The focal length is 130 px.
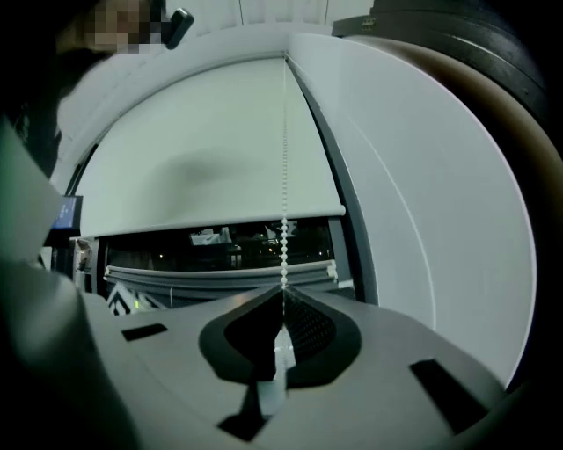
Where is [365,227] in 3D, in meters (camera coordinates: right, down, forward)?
(0.172, 0.009, 0.248)

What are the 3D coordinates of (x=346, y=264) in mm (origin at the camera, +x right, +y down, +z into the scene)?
(133, 86, 255)

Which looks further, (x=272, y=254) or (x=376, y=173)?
(x=272, y=254)

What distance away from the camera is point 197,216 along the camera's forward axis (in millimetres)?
266

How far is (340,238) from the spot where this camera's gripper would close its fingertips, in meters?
0.211

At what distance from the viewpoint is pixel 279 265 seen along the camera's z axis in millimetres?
268

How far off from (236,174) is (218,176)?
4.5cm

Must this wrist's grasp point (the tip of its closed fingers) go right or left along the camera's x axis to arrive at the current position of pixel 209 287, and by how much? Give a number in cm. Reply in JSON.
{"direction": "left", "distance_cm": 15.0}

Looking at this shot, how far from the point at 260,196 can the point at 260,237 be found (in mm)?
89

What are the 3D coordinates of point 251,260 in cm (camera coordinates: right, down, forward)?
(-6.6, 8.0, 27.2)

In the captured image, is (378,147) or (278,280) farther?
(278,280)

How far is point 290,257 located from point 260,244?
0.226 ft

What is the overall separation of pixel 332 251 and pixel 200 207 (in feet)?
1.005

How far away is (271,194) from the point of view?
0.278 metres

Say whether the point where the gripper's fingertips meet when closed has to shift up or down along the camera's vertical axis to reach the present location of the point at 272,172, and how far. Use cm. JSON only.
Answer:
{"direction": "up", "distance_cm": 16.8}

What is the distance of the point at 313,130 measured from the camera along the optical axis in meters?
0.340

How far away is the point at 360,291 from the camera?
22.9 centimetres

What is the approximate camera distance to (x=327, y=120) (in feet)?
1.135

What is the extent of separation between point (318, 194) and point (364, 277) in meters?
0.194

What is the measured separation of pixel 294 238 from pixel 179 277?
28.7 cm

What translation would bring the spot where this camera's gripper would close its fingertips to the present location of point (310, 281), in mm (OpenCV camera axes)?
(65, 67, 147)

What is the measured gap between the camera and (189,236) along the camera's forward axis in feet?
0.913

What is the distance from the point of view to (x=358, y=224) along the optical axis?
25.1cm

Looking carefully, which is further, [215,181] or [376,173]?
[215,181]

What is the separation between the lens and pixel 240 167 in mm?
297
